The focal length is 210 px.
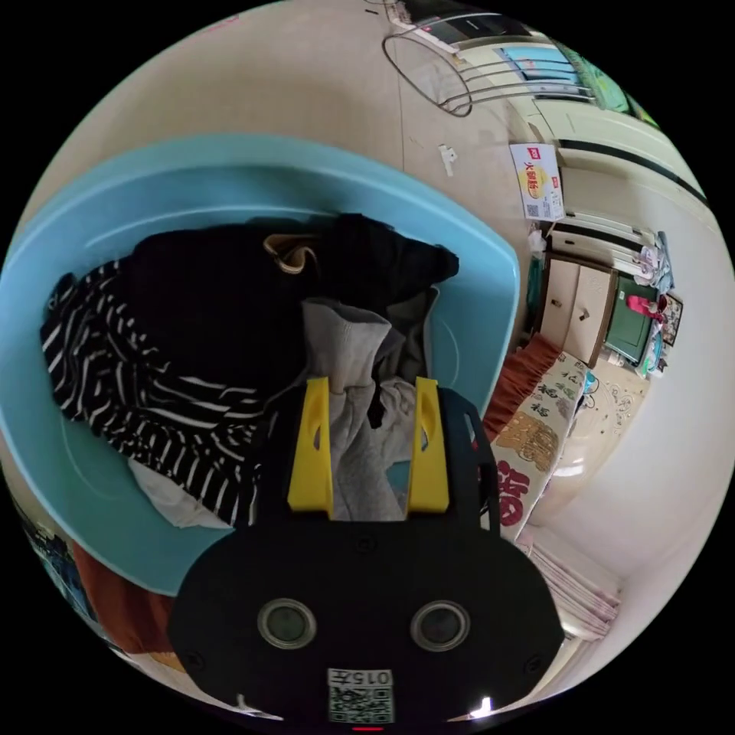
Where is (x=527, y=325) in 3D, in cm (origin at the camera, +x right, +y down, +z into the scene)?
(92.5, -29.3, 104.7)

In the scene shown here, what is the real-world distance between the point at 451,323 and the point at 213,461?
34.2cm

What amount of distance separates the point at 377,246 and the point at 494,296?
18.4 cm

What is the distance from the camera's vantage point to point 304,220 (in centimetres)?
12.5

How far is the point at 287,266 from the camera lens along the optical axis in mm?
119

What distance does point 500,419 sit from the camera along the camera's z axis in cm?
50.7

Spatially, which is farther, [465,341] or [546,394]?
[546,394]

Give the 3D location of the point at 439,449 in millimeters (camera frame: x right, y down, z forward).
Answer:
(27, 29, 79)

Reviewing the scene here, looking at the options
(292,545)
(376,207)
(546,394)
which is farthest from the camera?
(546,394)

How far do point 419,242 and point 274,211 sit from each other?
12.5cm

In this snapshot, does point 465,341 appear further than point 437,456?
Yes

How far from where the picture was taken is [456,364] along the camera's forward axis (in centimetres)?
31.9

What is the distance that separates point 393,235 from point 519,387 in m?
0.667

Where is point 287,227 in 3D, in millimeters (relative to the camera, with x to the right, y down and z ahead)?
(-61, -109, 129)

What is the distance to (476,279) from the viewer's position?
0.241 m

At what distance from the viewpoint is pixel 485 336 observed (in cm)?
26.8

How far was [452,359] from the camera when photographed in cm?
32.2

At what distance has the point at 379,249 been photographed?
0.457 feet

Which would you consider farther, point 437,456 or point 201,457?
point 201,457

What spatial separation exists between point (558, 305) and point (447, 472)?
134.1 cm

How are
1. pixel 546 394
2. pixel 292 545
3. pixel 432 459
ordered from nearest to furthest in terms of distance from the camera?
1. pixel 292 545
2. pixel 432 459
3. pixel 546 394

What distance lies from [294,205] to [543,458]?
634 millimetres

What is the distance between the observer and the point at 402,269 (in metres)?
0.166
